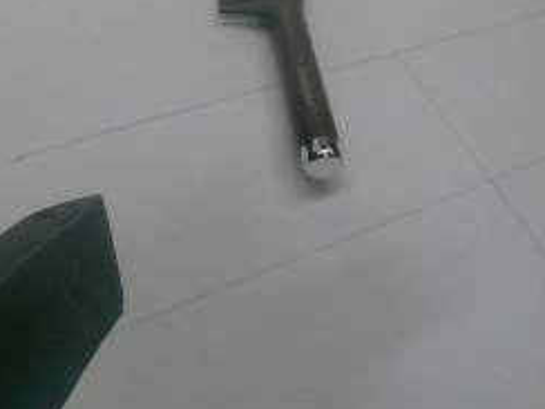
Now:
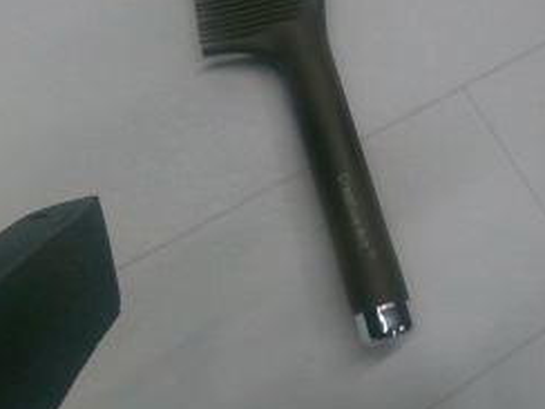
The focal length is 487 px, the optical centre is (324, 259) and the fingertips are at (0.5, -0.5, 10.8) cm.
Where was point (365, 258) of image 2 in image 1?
[309, 111]
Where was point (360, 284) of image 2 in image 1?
[304, 126]
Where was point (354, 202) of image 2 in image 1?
[306, 82]
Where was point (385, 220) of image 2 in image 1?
[327, 97]
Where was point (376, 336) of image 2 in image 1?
[312, 157]
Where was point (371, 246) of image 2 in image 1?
[315, 105]
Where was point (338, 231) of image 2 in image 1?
[293, 100]
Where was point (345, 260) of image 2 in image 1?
[295, 118]
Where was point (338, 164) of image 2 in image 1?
[298, 64]
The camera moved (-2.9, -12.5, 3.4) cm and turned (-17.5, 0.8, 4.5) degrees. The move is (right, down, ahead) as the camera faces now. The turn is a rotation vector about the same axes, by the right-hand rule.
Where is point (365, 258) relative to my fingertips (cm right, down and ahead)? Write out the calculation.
Same point in image 1: (309, 111)
Lens distortion: small
Corrected for the turn = (309, 111) rotated by (17.5, -0.8, -4.5) degrees = (279, -72)
Shift in y = -72 - 258 = -330 px
Pixels from centre = -72 - 259 = -331 px
Depth = (focal length · move down - pixels from centre · move ahead) / shift = (487 · (-12.5) - (-331) · 3.4) / (-330) = (-6087.5 - (-1125.4)) / (-330) = -4962.1 / (-330) = 15.0 cm
Right of the camera = (x - centre x) · depth / focal length = (365 - 324) · 15.0 / 487 = 1.3 cm
Down from the camera = (y - centre y) · depth / focal length = (258 - 259) · 15.0 / 487 = 0.0 cm
From the fingertips = (right, down, depth) - fingertips = (1.3, 0.0, 15.0) - (0.5, -0.5, 10.8) = (0.8, 0.5, 4.2) cm
Between the fingers? no
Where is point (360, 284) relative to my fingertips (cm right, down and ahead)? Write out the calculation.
Same point in image 1: (304, 126)
Lens distortion: small
Corrected for the turn = (304, 126) rotated by (17.5, -0.8, -4.5) degrees = (275, -52)
Shift in y = -52 - 284 = -336 px
Pixels from centre = -52 - 259 = -311 px
Depth = (focal length · move down - pixels from centre · move ahead) / shift = (487 · (-12.5) - (-311) · 3.4) / (-336) = (-6087.5 - (-1057.4)) / (-336) = -5030.1 / (-336) = 15.0 cm
Right of the camera = (x - centre x) · depth / focal length = (360 - 324) · 15.0 / 487 = 1.1 cm
Down from the camera = (y - centre y) · depth / focal length = (284 - 259) · 15.0 / 487 = 0.8 cm
From the fingertips = (right, down, depth) - fingertips = (1.1, 0.8, 15.0) - (0.5, -0.5, 10.8) = (0.6, 1.3, 4.2) cm
Between the fingers? no
